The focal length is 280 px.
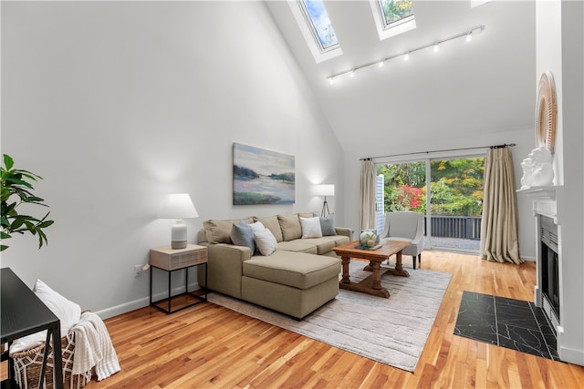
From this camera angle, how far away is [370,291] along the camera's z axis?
10.5 feet

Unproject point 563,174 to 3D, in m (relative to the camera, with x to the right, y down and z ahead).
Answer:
(1.94, -0.14, 1.99)

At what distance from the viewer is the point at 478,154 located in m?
5.27

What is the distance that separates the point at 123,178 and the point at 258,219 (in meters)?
1.82

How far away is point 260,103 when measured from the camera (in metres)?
4.37

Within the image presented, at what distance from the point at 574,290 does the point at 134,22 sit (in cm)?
438

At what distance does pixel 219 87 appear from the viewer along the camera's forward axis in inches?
146

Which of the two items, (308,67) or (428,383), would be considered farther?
(308,67)

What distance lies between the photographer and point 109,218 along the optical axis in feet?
8.59

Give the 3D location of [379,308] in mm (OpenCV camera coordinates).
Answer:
(882, 1154, 2812)

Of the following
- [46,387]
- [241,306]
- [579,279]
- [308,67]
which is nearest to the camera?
[46,387]

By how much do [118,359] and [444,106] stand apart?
564cm

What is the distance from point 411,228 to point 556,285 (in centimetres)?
224

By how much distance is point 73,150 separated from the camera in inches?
94.3

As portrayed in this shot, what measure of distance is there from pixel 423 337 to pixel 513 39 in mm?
4100

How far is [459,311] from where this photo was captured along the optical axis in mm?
2746

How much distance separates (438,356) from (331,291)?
1.11 metres

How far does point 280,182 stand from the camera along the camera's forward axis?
15.4 ft

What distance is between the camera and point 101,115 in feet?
8.43

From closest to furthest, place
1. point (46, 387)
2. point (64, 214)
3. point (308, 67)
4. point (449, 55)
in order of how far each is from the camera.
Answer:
point (46, 387), point (64, 214), point (449, 55), point (308, 67)

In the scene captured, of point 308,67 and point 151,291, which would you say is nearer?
point 151,291

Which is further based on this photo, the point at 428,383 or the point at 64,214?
the point at 64,214

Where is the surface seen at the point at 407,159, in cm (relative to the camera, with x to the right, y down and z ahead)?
(250, -75, 603)
